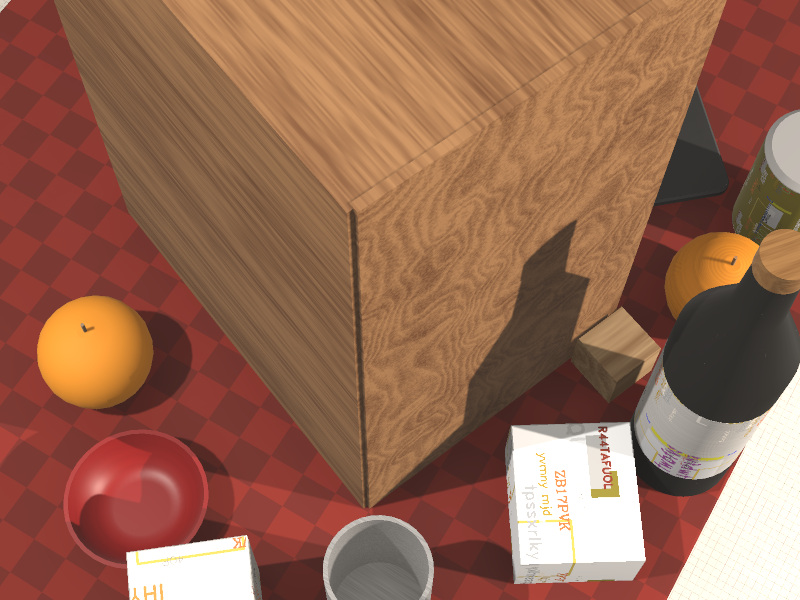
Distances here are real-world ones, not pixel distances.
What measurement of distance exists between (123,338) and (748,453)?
1.039 meters

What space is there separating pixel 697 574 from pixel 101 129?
103.6 cm

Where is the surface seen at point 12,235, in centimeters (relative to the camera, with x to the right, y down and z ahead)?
(-29.8, -5.0, 105.6)

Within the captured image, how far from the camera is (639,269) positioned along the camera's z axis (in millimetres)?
1047

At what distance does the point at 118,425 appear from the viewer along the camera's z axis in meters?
0.990

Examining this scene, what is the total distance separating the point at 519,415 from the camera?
3.268ft

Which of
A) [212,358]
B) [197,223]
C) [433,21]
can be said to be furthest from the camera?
[212,358]

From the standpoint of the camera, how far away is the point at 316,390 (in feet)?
2.811

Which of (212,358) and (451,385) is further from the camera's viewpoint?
(212,358)

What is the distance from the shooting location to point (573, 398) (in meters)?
1.002

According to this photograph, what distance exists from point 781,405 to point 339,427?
3.479 feet

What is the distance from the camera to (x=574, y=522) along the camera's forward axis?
907mm

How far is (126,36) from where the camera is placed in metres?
0.724

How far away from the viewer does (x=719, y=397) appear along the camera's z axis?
804 millimetres

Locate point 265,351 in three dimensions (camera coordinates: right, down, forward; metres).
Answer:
(-0.090, 0.035, 0.925)

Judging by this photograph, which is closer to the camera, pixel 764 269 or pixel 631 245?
pixel 764 269

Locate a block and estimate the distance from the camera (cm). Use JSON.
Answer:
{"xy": [615, 354], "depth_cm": 97.2}

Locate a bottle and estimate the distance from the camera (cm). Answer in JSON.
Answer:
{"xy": [720, 373], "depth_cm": 79.3}

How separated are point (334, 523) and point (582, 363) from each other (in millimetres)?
213
